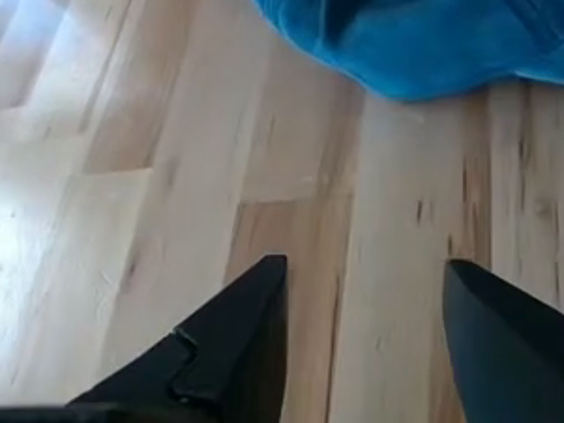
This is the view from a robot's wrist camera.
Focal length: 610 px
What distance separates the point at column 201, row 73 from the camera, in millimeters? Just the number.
269
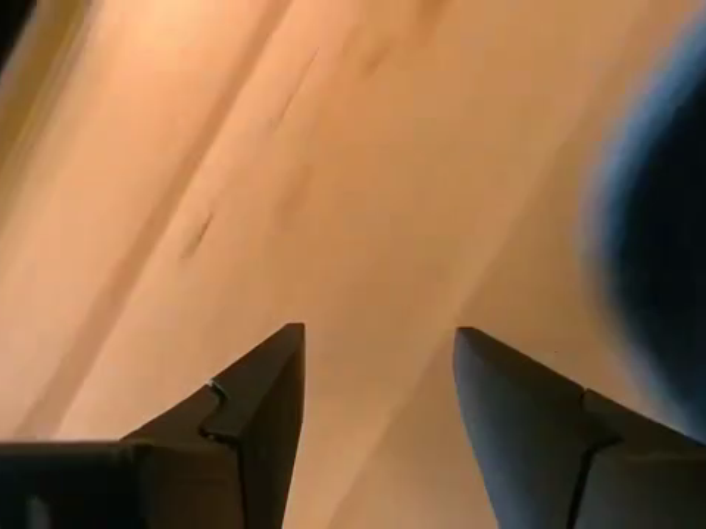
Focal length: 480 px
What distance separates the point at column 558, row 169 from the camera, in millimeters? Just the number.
119
